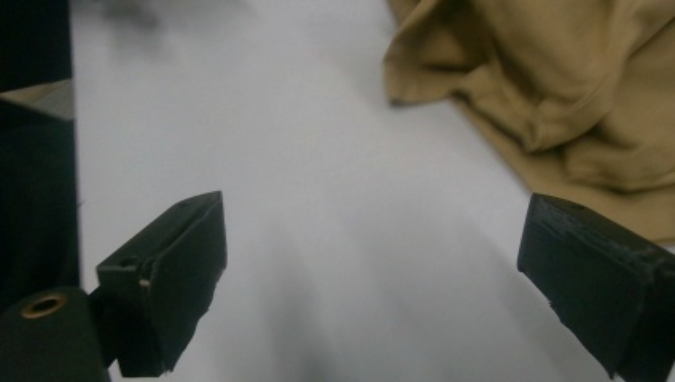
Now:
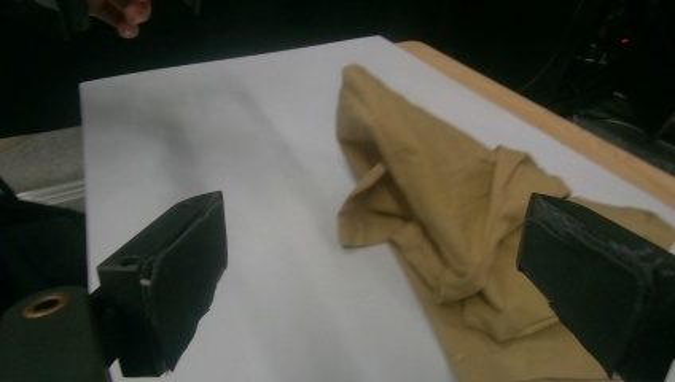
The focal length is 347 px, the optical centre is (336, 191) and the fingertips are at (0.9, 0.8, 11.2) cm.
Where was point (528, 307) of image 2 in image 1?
[669, 147]
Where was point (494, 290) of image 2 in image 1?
[622, 119]
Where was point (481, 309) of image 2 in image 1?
[596, 152]
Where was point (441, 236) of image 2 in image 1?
[538, 51]
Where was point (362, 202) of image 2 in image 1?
[414, 46]
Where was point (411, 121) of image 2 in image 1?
out of view
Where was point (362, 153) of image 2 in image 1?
out of view
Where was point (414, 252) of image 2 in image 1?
[490, 98]
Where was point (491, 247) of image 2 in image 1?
[619, 57]
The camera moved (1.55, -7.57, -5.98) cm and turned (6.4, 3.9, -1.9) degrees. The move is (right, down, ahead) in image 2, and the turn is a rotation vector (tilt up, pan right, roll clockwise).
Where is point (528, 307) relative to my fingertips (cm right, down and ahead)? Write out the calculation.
Match in image 1: (669, 147)
Lens distortion: small
With the camera's turn undone = (669, 147) rotated by (-6.4, -3.9, 1.9) degrees = (625, 197)
Shift in y = 197 − 307 = -110 px
Pixels from centre = 197 − 191 = 6 px
Depth = (focal length × move down − pixels from centre × move ahead) ÷ shift = (347 × (-7.57) − 6 × (-5.98)) ÷ (-110) = (-2626.79 − (-35.88)) ÷ (-110) = -2590.91 ÷ (-110) = 23.6 cm
Right of the camera = (x − centre x) × depth ÷ focal length = (528 − 336) × 23.6 ÷ 347 = 13.1 cm
Down from the camera = (y − centre y) × depth ÷ focal length = (307 − 191) × 23.6 ÷ 347 = 7.9 cm
Offset = (right, down, depth) − fingertips = (13.1, 7.9, 23.6) − (0.9, 0.8, 11.2) = (12.2, 7.1, 12.4) cm
Between the fingers? no
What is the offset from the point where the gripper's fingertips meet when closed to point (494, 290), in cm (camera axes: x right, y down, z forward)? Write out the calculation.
Match in image 1: (622, 119)
Lens distortion: small
With the camera's turn undone = (622, 119) rotated by (-6.4, -3.9, 1.9) degrees = (582, 170)
Shift in y = 170 − 290 = -120 px
Pixels from centre = 170 − 191 = -21 px
Depth = (focal length × move down − pixels from centre × move ahead) ÷ shift = (347 × (-7.57) − (-21) × (-5.98)) ÷ (-120) = (-2626.79 − 125.58) ÷ (-120) = -2752.37 ÷ (-120) = 22.9 cm
Right of the camera = (x − centre x) × depth ÷ focal length = (494 − 336) × 22.9 ÷ 347 = 10.4 cm
Down from the camera = (y − centre y) × depth ÷ focal length = (290 − 191) × 22.9 ÷ 347 = 6.5 cm
Offset = (right, down, depth) − fingertips = (10.4, 6.5, 22.9) − (0.9, 0.8, 11.2) = (9.5, 5.7, 11.7) cm
Between the fingers? no
